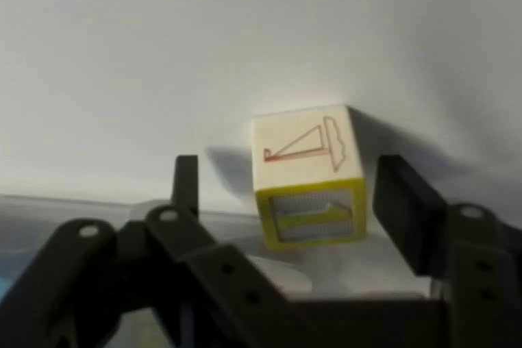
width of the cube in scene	3.1 cm.
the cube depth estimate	14.1 cm.
